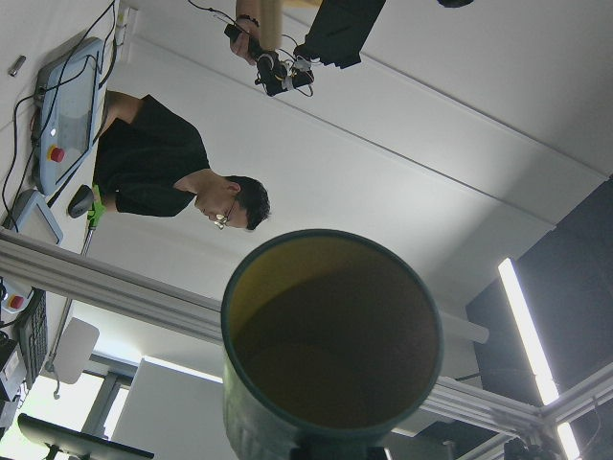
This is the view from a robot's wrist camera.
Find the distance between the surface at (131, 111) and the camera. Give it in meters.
Roughly 1.535 m from the viewpoint.

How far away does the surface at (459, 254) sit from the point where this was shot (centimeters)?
Estimated at 318.1 cm.

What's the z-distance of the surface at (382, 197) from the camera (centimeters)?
Depth: 288.5 cm.

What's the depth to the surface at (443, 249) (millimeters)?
It's roughly 3158 mm from the lens.

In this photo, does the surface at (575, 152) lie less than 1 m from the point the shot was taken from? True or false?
False

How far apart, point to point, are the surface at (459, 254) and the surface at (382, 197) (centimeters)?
Around 76.7 cm, point to point.

